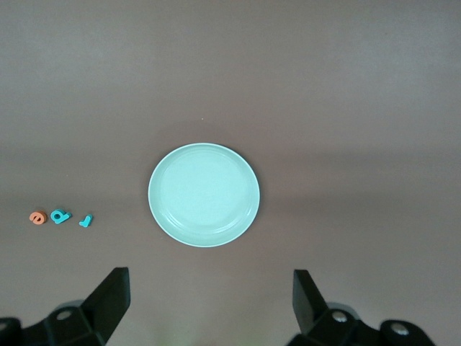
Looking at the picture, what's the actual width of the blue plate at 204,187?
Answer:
197 mm.
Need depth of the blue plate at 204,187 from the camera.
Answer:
513 mm.
